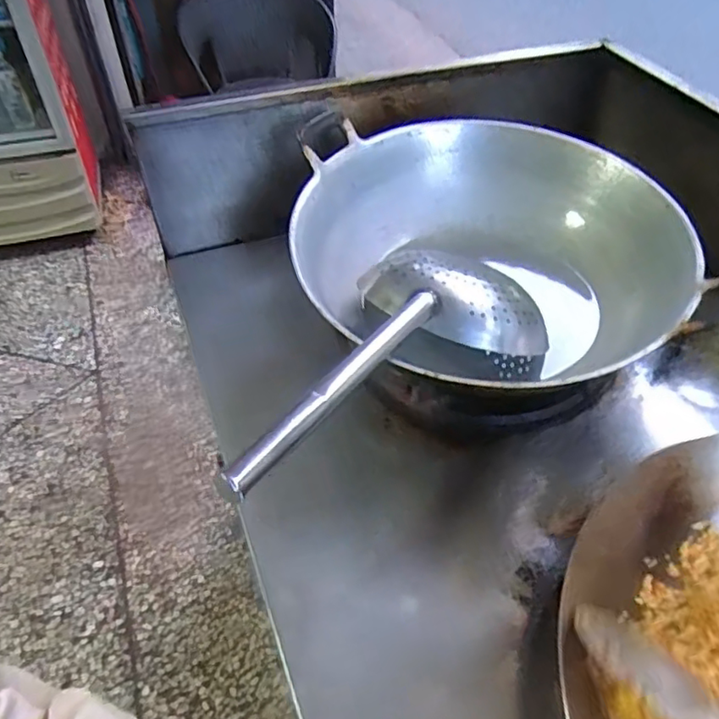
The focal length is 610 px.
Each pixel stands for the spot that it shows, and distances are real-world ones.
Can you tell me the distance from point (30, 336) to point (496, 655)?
1.562m

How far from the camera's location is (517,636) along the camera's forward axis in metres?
0.474

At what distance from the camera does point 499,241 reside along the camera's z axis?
760mm

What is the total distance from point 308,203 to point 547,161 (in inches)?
11.60

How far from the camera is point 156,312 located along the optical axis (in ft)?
5.607

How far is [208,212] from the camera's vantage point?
77.9cm

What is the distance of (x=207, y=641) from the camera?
3.947 feet

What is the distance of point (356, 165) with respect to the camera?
704 mm

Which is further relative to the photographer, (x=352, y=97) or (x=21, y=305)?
(x=21, y=305)

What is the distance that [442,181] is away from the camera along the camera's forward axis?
74.4 centimetres

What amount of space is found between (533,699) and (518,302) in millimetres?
327

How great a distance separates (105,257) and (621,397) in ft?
5.337

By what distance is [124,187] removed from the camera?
1963 millimetres

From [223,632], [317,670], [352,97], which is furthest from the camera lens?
[223,632]

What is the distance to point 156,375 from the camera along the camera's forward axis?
1.607m

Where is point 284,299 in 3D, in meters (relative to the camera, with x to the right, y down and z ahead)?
(-0.093, -0.075, 0.752)

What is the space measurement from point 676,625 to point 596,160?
49.7cm

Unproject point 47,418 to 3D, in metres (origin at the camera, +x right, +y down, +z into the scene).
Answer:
(-0.760, 0.144, 1.499)

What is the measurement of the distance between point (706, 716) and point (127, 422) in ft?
4.626

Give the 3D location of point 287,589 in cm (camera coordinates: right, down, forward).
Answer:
(-5.8, 18.8, 49.8)

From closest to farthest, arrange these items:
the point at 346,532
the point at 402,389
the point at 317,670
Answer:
the point at 317,670
the point at 346,532
the point at 402,389

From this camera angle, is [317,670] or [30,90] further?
[30,90]

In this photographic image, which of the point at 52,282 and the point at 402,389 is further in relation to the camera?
the point at 52,282
